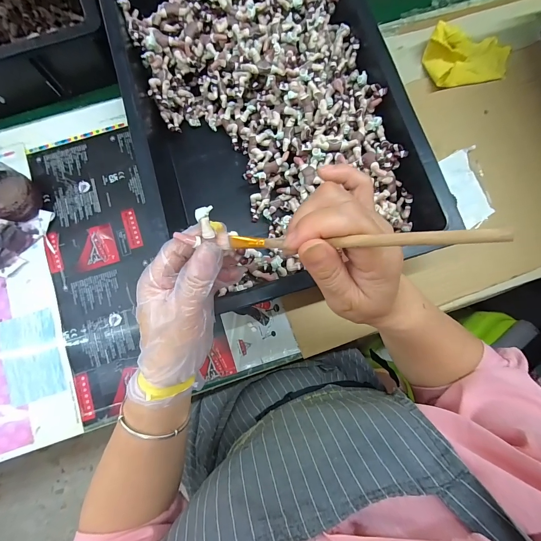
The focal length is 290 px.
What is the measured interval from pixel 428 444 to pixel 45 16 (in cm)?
65.6

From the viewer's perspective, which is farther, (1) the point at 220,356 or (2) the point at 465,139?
(2) the point at 465,139

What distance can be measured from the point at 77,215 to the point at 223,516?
393 mm

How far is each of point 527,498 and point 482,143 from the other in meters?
0.425

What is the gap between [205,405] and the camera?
1.430 feet

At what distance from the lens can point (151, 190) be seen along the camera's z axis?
0.305 metres

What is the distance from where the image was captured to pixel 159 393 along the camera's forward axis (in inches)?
9.26

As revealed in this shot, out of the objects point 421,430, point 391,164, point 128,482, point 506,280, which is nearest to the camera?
point 421,430

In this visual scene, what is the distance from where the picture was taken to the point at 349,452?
0.737 ft

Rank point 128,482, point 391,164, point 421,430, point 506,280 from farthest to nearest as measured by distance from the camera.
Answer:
point 506,280 → point 391,164 → point 128,482 → point 421,430

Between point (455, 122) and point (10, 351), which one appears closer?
point (10, 351)

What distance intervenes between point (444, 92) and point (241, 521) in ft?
1.854

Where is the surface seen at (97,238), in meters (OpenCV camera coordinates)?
(-0.237, -0.044, 0.390)

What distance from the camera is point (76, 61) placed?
0.397 meters

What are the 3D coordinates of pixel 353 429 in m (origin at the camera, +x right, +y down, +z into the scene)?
(0.069, 0.133, 0.238)

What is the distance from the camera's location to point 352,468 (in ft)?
0.702

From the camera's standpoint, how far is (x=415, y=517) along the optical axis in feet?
0.591

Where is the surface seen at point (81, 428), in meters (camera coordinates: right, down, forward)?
(-0.233, 0.195, 0.352)

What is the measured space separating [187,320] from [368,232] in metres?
0.146

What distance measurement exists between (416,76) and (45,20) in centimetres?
53.5

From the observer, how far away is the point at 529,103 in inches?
16.42

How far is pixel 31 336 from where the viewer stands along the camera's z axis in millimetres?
367

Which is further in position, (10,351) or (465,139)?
(465,139)
